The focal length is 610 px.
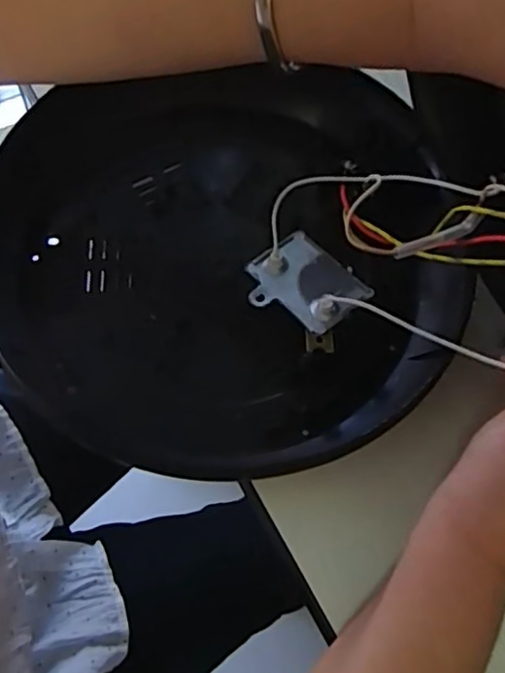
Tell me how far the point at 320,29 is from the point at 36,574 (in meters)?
0.417

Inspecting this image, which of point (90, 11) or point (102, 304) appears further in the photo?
point (102, 304)

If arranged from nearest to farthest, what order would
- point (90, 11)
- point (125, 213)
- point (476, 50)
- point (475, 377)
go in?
point (476, 50)
point (90, 11)
point (475, 377)
point (125, 213)

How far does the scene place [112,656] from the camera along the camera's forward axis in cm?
42.7

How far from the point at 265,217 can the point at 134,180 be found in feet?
0.269

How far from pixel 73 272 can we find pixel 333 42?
180 mm

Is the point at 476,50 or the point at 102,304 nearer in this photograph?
the point at 476,50

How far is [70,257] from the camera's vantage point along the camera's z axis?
1.131 ft

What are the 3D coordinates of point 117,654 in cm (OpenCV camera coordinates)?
(-10.4, 24.4, 43.1)

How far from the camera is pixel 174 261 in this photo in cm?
35.4

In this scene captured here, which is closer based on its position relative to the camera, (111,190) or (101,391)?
(101,391)

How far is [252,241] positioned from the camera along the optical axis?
359 mm

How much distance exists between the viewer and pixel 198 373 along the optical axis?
32.2cm

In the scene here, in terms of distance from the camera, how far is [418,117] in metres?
0.363

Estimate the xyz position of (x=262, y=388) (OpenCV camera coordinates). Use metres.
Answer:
(0.005, 0.029, 0.320)

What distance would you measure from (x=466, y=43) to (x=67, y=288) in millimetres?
217

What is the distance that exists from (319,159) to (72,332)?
0.175 metres

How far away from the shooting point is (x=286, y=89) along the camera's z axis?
1.251 feet

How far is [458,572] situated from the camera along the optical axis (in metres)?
0.232

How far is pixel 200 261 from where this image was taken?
1.162 feet

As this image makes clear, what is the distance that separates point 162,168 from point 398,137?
136 mm

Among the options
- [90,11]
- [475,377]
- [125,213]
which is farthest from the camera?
[125,213]

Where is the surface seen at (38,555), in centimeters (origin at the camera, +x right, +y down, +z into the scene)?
(-17.5, 17.8, 46.2)
